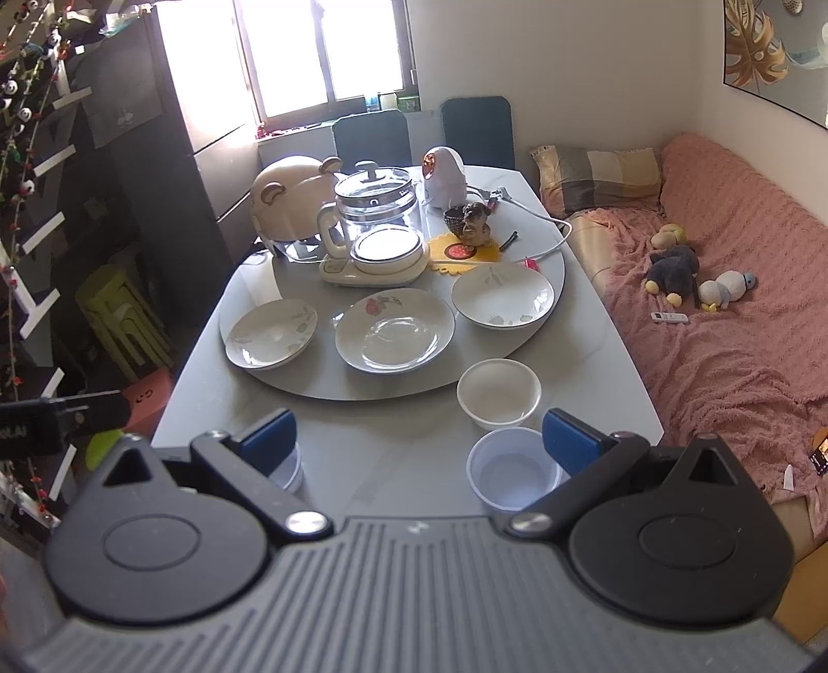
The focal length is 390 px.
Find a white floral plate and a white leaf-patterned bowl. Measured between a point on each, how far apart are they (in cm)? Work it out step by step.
White floral plate: at (395, 330), depth ≈ 64.9 cm
White leaf-patterned bowl: at (504, 295), depth ≈ 70.9 cm
Gap in the image plane ≈ 21.1 cm
Depth gap = 70.9 - 64.9 = 6.0 cm
Total distance = sqrt(gap in the image plane^2 + depth gap^2) = sqrt(21.1^2 + 6.0^2) = 21.9 cm
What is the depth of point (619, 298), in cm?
123.6
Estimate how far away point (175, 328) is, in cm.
198.4
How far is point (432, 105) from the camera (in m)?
1.720
